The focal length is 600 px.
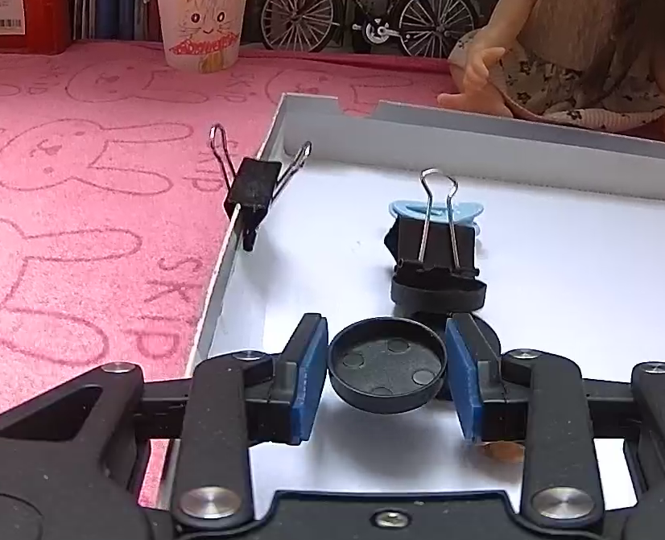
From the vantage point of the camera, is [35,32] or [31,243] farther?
[35,32]

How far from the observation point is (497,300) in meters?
0.227

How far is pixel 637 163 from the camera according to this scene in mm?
294

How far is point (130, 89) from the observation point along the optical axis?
14.36 inches

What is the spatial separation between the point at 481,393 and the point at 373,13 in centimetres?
39.6

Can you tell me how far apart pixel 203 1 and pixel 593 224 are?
0.909 feet

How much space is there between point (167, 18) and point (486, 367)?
35.0 cm

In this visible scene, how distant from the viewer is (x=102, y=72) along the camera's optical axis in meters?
0.385

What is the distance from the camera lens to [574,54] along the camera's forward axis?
1.192 ft

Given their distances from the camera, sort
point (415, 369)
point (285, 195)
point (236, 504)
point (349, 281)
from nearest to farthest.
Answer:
point (236, 504), point (415, 369), point (349, 281), point (285, 195)

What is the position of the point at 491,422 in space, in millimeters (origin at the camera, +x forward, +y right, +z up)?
(104, 28, -28)

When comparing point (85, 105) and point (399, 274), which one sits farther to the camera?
point (85, 105)

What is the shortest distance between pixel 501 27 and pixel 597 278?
0.658 feet

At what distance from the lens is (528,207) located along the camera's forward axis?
11.20 inches

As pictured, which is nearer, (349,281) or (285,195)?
(349,281)

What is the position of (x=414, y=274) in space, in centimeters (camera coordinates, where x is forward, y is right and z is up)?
(21.1, 2.9, -0.2)

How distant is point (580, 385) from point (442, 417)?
0.308ft

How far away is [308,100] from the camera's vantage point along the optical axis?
28.8cm

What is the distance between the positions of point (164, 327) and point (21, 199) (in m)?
0.112

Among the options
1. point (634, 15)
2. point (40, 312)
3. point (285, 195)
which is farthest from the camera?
point (634, 15)

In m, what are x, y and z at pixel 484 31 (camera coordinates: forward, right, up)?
(0.357, 0.097, 0.153)

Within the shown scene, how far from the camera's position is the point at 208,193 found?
273mm

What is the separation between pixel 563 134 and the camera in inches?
11.46
